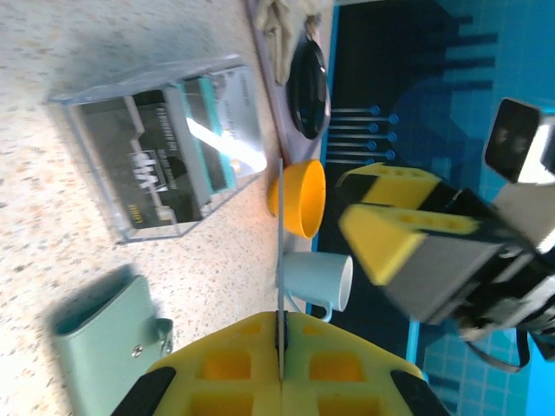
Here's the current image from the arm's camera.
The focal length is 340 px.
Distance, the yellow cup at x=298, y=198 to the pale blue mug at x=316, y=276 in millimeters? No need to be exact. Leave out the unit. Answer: 135
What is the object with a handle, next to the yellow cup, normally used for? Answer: Holding drinks
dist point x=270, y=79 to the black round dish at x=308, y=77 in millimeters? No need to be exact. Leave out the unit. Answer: 119
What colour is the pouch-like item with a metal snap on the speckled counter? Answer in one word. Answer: Green
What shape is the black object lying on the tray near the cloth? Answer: Round or oval
